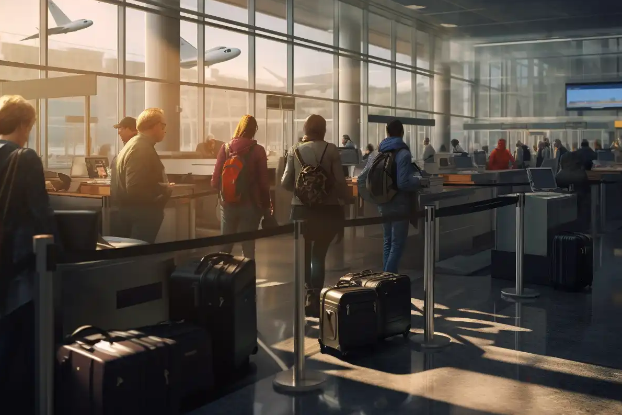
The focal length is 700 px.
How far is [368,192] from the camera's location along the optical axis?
624cm

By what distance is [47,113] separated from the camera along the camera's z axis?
46.3ft

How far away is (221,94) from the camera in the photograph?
61.4 ft

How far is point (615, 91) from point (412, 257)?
21466 mm

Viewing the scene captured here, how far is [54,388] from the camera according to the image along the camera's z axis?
3057 millimetres

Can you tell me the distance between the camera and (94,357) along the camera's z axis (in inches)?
117

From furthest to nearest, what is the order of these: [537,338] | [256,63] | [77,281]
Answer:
[256,63] → [537,338] → [77,281]

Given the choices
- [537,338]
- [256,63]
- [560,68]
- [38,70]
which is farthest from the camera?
[560,68]

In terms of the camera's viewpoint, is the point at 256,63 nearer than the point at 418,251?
No

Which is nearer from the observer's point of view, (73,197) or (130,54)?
(73,197)

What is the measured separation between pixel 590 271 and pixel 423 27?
22.6 metres

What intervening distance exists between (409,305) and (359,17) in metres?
21.0

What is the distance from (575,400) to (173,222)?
199 inches

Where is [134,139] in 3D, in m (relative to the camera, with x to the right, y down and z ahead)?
(-1.32, -0.51, 5.26)

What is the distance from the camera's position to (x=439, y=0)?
22261mm

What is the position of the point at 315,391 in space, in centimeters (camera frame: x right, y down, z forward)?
(3, 99, 382)

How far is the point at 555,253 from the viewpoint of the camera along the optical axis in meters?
6.77

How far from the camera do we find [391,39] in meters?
26.6

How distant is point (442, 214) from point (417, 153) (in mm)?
24730

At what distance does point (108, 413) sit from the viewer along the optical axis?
116 inches

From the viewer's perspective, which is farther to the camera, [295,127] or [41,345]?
[295,127]

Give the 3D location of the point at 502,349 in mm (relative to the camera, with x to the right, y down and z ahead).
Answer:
(1277, 944, 4695)

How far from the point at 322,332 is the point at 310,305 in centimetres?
109
